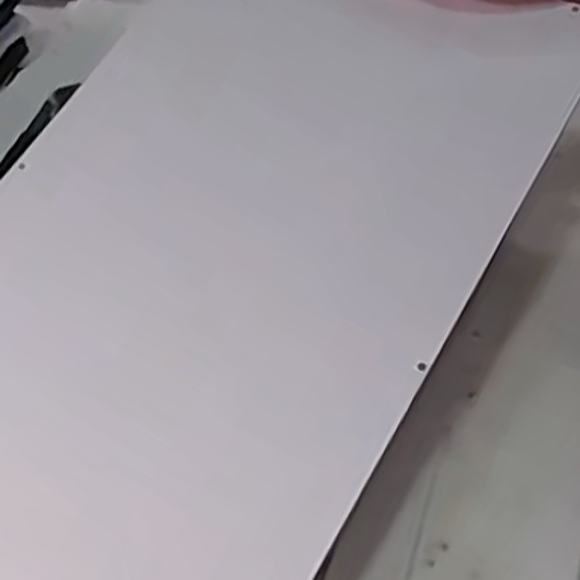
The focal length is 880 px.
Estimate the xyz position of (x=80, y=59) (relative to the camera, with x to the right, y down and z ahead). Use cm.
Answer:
(-14.9, -16.4, 60.0)

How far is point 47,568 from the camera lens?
340 mm

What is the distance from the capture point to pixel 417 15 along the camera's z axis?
411 millimetres

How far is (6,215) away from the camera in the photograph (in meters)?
0.419

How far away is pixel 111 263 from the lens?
418 millimetres

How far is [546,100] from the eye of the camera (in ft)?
1.340

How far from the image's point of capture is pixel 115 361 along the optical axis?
1.309 ft

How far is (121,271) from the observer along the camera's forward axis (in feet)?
1.366

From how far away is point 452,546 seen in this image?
0.376 metres

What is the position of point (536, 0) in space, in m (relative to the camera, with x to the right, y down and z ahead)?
(0.108, -0.129, 0.398)

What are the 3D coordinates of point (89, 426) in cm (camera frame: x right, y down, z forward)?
(-8.8, 5.9, 38.3)

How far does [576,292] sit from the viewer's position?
46.2 cm

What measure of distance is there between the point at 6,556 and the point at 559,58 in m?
0.314
